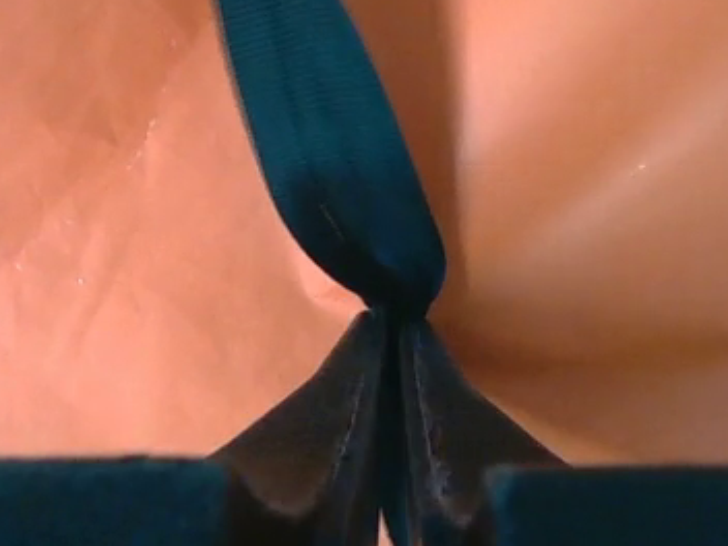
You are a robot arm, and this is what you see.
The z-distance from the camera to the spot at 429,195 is 14 centimetres.
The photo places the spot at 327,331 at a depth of 16 centimetres.
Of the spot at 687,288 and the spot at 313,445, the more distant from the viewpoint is the spot at 687,288.
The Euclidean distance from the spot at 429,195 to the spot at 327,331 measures 3 centimetres.
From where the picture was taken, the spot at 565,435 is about 16 centimetres away.
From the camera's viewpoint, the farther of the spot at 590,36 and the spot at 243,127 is the spot at 243,127.
